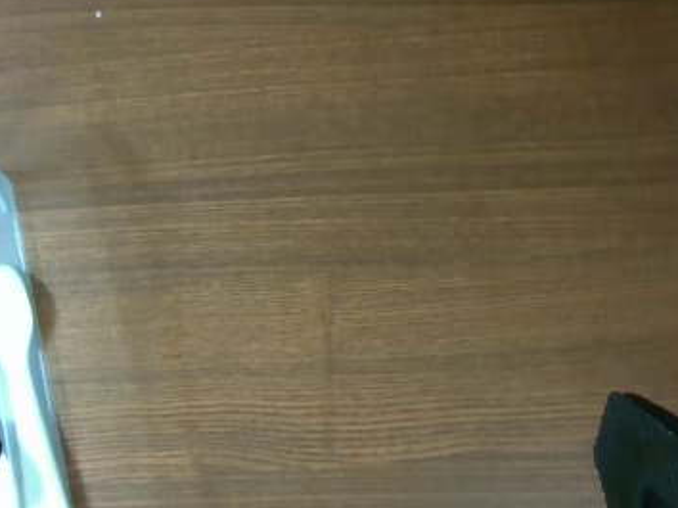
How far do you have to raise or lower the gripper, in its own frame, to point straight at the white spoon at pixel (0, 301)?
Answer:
down 0.133 m
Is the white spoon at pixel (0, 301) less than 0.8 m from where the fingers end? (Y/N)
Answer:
Y
